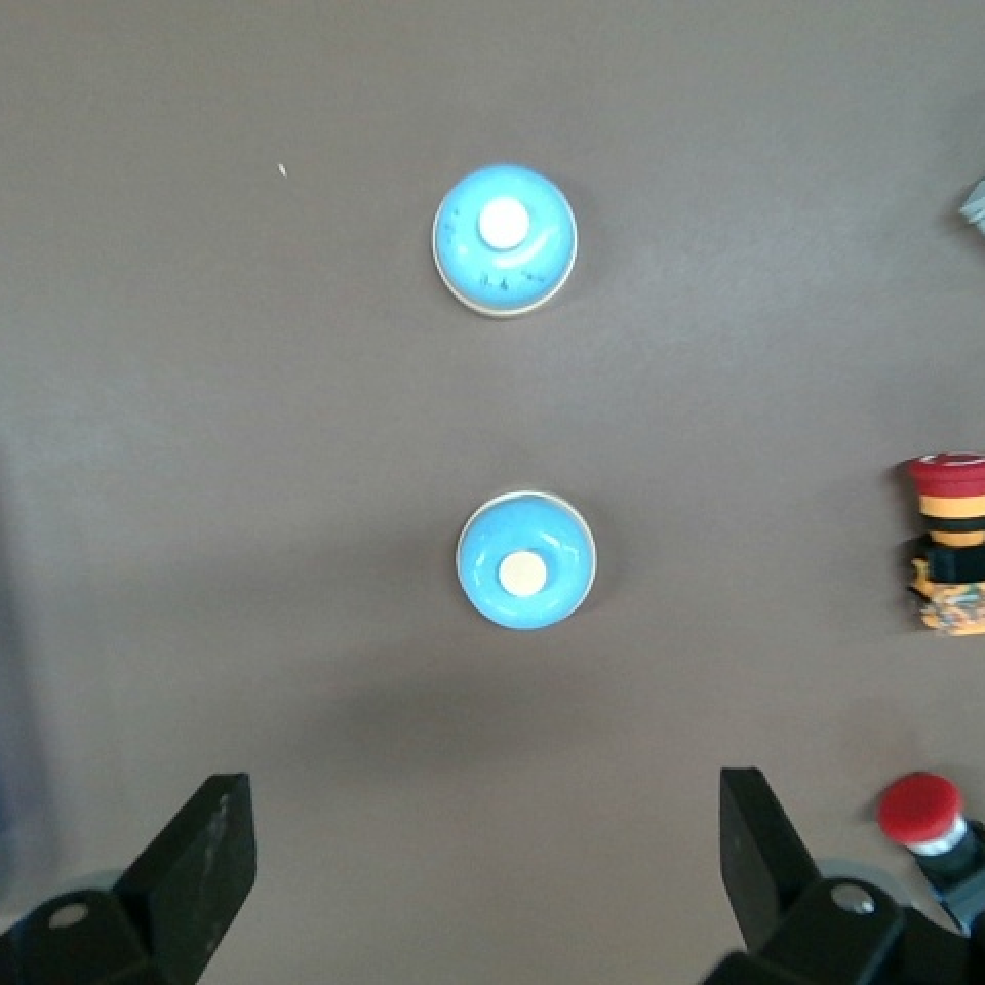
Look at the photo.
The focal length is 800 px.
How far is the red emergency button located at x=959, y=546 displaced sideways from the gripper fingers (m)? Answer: 0.193 meters to the right or so.
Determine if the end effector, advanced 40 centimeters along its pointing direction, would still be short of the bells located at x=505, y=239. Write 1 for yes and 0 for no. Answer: 0
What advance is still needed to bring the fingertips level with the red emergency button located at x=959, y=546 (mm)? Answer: That'd be 176 millimeters.
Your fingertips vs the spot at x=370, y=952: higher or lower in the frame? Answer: In the frame, the fingertips appear higher than the spot at x=370, y=952.
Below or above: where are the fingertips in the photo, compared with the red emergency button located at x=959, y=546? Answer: In the photo, the fingertips are below the red emergency button located at x=959, y=546.
